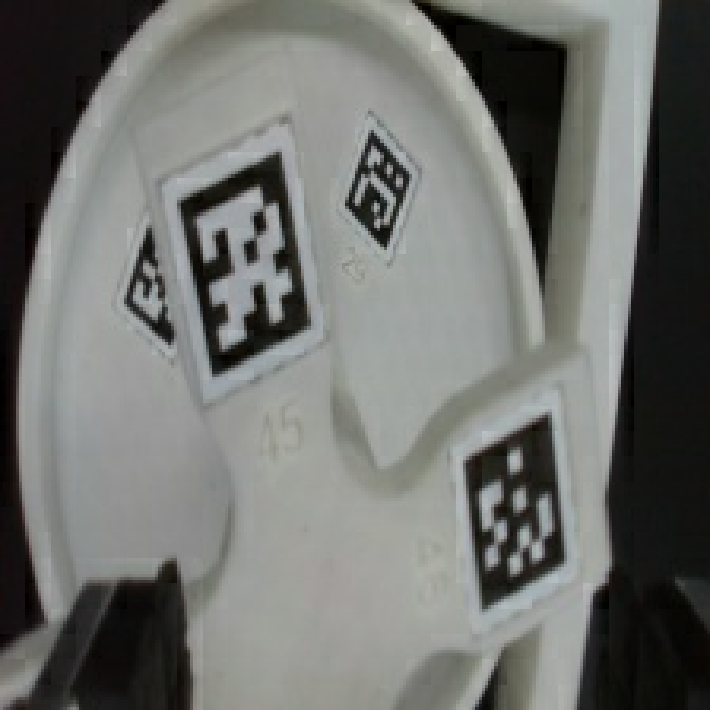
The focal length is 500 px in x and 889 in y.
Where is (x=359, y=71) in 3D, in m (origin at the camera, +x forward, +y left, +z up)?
(0.200, 0.000, 0.062)

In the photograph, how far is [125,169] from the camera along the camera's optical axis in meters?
0.188

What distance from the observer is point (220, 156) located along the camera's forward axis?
0.094 m

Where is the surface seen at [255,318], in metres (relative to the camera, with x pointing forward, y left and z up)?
(0.097, 0.020, 0.003)

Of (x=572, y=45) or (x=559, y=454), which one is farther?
(x=572, y=45)

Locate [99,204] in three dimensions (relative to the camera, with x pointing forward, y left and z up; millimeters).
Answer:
(188, 97, 30)

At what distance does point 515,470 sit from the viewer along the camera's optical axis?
0.109 metres

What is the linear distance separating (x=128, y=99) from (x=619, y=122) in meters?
0.185

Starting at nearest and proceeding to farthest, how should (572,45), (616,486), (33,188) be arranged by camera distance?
(33,188) < (572,45) < (616,486)

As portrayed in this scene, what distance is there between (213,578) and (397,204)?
129 mm

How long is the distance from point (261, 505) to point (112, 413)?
0.399 feet

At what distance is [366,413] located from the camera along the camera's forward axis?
21.2 cm

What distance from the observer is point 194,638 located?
10.1cm

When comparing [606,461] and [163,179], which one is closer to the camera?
[163,179]

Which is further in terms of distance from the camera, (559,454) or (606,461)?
(606,461)

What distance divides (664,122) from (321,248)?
159 millimetres

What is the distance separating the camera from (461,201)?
0.211 metres

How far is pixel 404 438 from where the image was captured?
0.707ft

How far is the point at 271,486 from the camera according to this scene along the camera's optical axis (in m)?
0.101

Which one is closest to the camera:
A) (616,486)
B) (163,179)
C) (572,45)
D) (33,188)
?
(163,179)

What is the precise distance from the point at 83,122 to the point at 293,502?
0.414 feet

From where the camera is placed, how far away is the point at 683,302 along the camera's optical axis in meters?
0.237

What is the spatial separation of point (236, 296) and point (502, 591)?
6.7 centimetres
